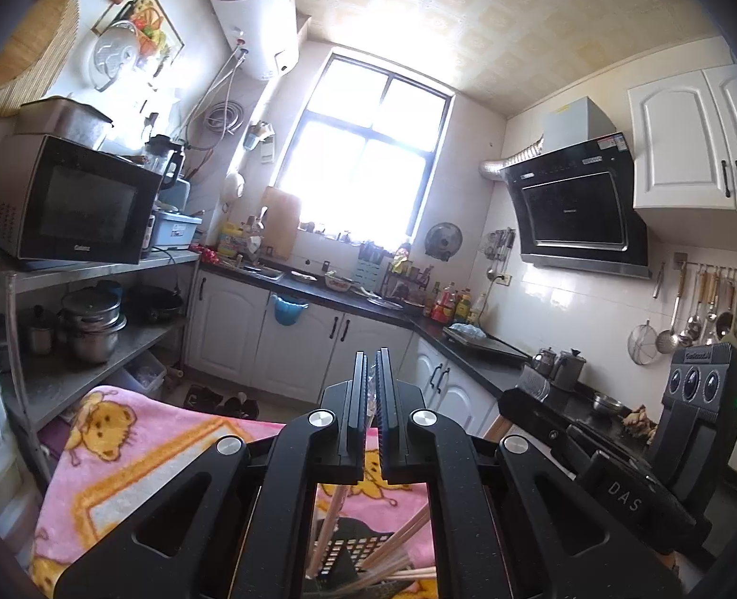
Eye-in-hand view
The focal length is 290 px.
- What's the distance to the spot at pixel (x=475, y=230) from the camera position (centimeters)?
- Looks like 221.3 cm.
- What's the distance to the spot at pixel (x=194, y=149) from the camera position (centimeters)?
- Looks like 136.6 cm.
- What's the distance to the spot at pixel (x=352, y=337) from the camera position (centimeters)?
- Looks like 160.9 cm.
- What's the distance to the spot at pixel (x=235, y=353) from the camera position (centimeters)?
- Looks like 150.8 cm.
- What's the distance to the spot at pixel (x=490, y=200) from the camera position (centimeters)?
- Looks like 220.9 cm.
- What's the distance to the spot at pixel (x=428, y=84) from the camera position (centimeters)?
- Looks like 203.3 cm.
